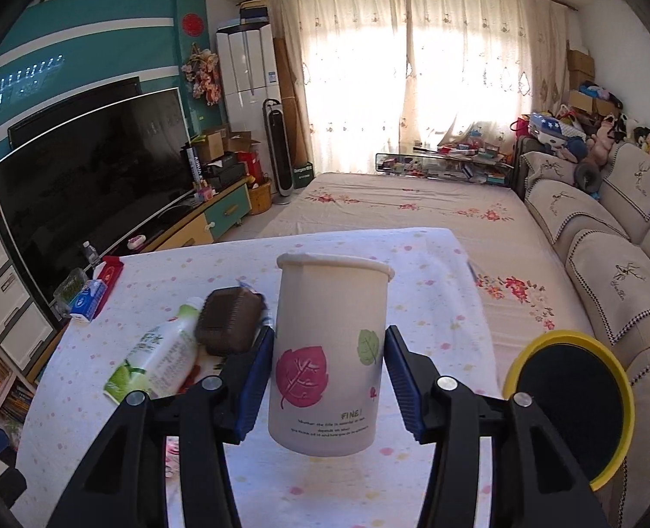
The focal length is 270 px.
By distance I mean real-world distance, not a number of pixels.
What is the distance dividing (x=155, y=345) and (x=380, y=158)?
242.7 centimetres

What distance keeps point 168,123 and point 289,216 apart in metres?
1.15

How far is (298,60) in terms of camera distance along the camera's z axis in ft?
6.90

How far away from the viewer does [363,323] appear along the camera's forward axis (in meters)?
0.10

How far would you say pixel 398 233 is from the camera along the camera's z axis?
348 millimetres

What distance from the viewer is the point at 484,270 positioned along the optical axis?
107.1cm

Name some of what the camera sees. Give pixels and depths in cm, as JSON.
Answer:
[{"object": "paper cup", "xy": [329, 360], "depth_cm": 9.0}]

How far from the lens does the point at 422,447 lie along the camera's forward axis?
6.08 inches

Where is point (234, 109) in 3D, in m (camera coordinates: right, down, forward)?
(-0.830, -1.413, 2.037)

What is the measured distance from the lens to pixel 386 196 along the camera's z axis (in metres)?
1.82

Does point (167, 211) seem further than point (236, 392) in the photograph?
Yes

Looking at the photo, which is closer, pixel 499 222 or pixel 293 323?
pixel 293 323

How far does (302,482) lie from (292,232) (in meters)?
1.44

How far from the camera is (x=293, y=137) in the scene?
2.42m

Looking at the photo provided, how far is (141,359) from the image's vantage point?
178 millimetres

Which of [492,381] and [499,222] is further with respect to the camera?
[499,222]

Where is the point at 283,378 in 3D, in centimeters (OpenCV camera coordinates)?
(-1.6, 4.3, 9.4)

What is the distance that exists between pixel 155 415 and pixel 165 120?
2.03 m
